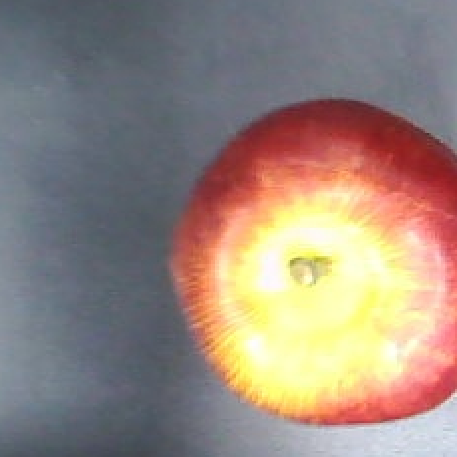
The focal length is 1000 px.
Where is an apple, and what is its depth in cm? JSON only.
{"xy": [336, 255], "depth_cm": 20.1}
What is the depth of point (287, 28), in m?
0.272
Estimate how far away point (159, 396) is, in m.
0.291
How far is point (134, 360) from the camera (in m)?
0.290
